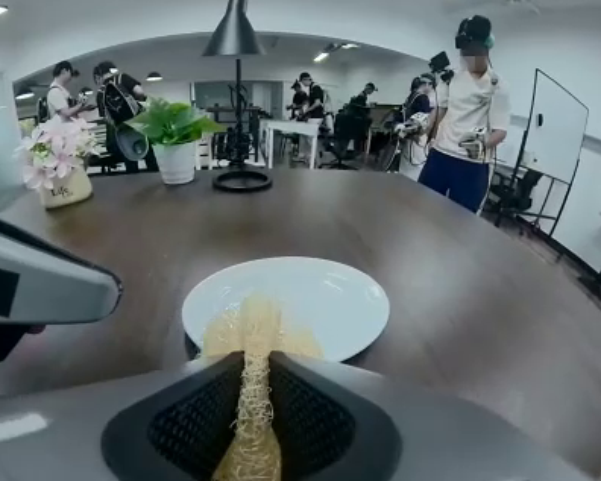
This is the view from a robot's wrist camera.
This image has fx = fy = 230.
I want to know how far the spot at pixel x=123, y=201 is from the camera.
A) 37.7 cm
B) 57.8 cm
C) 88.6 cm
A) 37.7 cm
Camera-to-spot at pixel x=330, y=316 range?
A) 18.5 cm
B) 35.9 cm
A) 18.5 cm
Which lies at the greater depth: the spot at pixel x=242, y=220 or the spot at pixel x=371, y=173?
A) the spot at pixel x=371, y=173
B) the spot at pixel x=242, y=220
A) the spot at pixel x=371, y=173
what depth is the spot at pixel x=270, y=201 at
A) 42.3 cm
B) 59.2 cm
A) 42.3 cm
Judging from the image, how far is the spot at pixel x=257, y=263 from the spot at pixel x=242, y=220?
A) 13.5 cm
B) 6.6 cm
A) 13.5 cm
